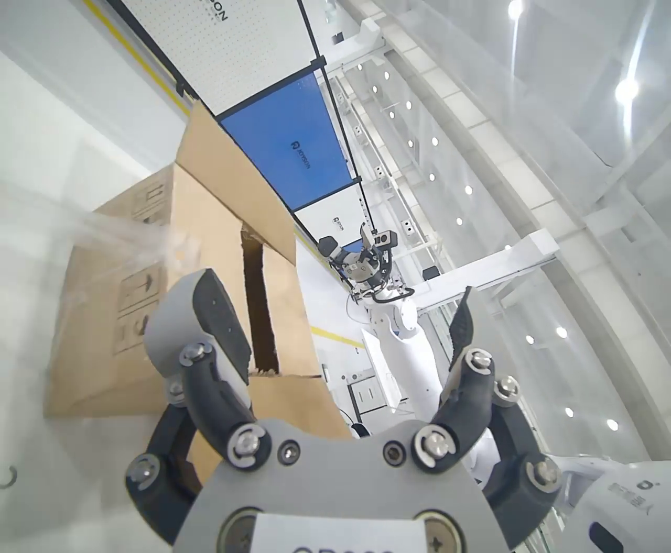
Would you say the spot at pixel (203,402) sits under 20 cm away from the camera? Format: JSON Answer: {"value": true}
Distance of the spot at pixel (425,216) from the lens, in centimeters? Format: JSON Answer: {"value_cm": 826.6}
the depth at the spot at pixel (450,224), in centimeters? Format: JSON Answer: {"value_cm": 811.3}
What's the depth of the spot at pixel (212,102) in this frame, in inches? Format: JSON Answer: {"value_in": 80.6}
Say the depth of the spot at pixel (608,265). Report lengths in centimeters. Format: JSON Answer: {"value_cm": 508.3}
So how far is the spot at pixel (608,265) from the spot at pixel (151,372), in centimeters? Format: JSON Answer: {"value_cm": 773.8}
